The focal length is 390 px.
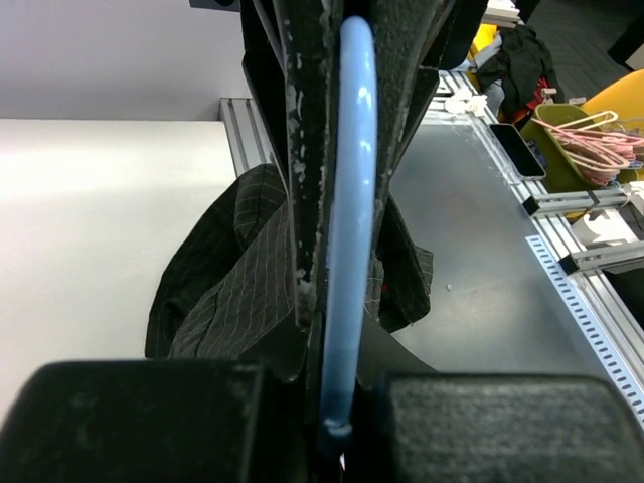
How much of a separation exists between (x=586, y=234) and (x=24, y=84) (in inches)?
37.34

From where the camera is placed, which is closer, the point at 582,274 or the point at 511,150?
the point at 582,274

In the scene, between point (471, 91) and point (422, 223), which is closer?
point (422, 223)

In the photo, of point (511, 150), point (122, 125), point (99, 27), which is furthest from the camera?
point (511, 150)

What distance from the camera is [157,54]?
1.866 feet

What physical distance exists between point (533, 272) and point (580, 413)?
69.7 centimetres

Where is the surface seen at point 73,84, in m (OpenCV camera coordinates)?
(-0.369, -0.230, 0.566)

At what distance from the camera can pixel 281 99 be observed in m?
0.098

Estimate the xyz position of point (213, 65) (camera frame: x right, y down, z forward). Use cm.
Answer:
(-17.7, -27.6, 61.1)

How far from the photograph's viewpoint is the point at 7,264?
1.415 ft

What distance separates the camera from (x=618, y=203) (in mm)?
790

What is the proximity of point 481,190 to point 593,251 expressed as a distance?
21.6cm

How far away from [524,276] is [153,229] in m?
0.567

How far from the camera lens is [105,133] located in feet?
1.863

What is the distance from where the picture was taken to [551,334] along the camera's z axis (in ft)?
1.925

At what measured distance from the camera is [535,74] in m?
1.818

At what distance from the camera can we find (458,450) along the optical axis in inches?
1.17
